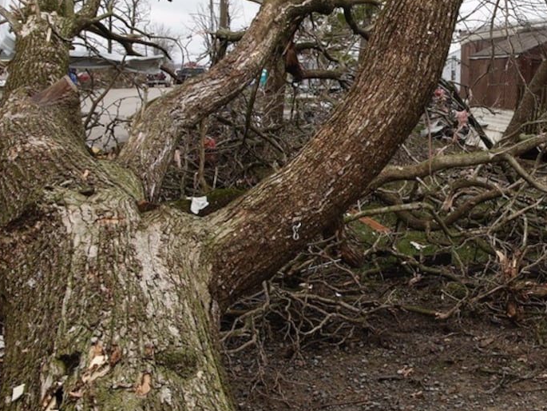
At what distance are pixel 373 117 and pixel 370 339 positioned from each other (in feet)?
6.13

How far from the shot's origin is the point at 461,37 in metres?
6.61

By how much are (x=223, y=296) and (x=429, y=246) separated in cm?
339

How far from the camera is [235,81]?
4683 millimetres

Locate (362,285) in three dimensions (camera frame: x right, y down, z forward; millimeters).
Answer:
(651, 577, 4951)

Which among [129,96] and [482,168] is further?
[129,96]

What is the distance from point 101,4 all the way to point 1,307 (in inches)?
167

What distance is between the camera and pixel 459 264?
482 cm

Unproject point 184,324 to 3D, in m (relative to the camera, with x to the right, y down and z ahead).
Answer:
(-0.32, 0.44, 2.71)

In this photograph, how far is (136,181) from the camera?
3791mm

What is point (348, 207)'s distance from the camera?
140 inches

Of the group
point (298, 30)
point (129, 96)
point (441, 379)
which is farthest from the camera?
point (129, 96)

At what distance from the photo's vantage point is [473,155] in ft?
14.5

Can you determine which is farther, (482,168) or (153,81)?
(153,81)

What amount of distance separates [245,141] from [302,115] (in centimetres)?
85

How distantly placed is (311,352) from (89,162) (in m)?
1.85

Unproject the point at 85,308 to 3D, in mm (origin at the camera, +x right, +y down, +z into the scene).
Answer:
(-659, 361, 2672)

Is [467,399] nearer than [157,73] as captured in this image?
Yes

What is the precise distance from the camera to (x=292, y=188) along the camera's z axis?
3.32 metres

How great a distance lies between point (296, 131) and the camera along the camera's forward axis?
6845 millimetres

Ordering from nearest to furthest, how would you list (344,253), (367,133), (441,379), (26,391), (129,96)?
(26,391) → (367,133) → (441,379) → (344,253) → (129,96)

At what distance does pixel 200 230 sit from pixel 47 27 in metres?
2.85

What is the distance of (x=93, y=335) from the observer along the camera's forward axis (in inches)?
100
